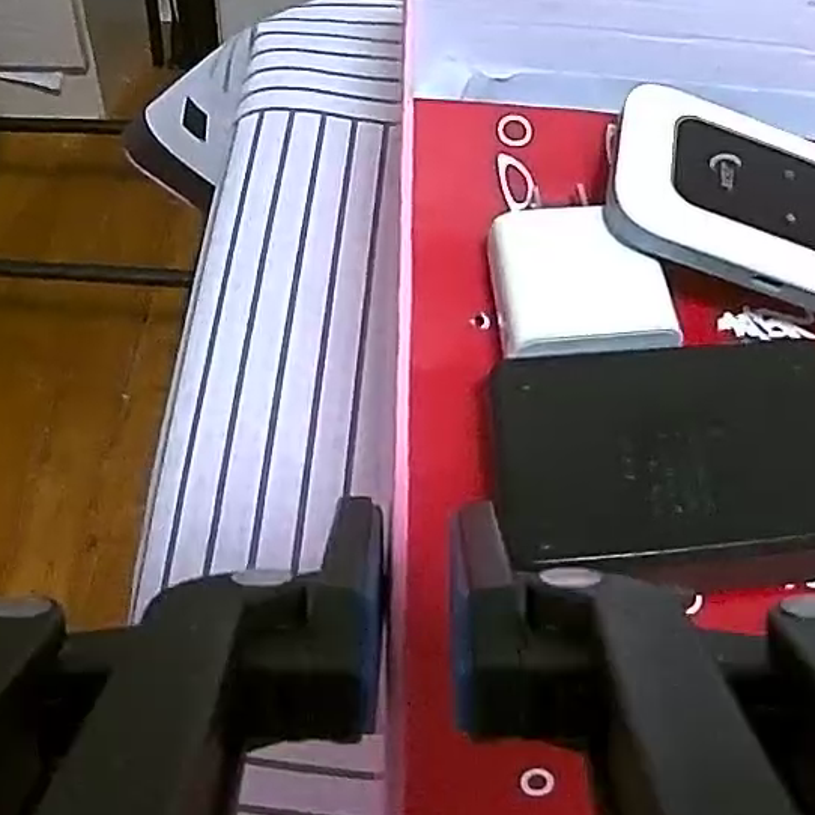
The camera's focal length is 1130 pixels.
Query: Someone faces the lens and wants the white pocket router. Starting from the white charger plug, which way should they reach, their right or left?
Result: left
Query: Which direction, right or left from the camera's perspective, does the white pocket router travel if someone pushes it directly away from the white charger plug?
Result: right
